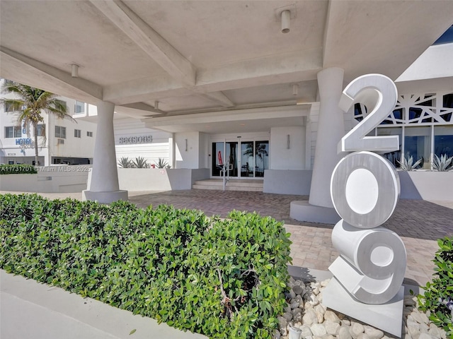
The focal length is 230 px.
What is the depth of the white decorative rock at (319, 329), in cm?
202.5
